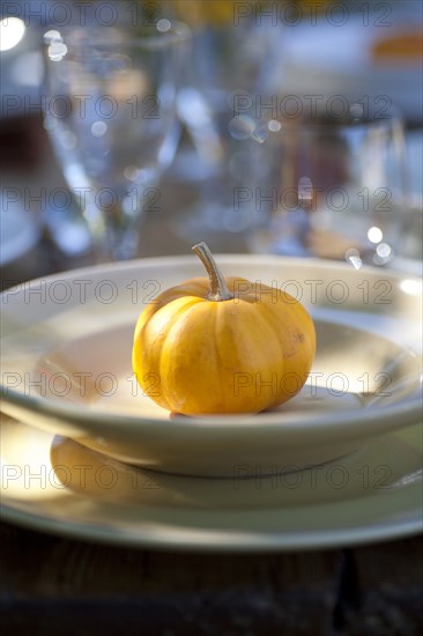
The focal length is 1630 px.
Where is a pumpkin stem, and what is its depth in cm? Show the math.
Pixel: (213, 274)
Edges: (199, 243), (224, 300)
Apparent size = √((224 - 199)² + (300 - 243)²) = 62 px
True size ≈ 2.8 cm
Depth = focal length × true size / apparent size = 1630 × 2.8 / 62 = 73.6 cm
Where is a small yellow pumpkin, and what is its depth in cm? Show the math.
Pixel: (223, 345)
Edges: (133, 347), (313, 342)
Apparent size = √((313 - 133)² + (347 - 342)²) = 180 px
True size ≈ 7.8 cm
Depth = focal length × true size / apparent size = 1630 × 7.8 / 180 = 70.6 cm
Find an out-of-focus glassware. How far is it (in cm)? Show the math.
Pixel: (114, 123)
Edges: (112, 259), (117, 28)
Apparent size = √((117 - 112)² + (259 - 28)²) = 231 px
True size ≈ 14.3 cm
Depth = focal length × true size / apparent size = 1630 × 14.3 / 231 = 100.9 cm
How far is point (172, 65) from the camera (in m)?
1.02
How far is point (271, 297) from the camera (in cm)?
72.1
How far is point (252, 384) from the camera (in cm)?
69.1
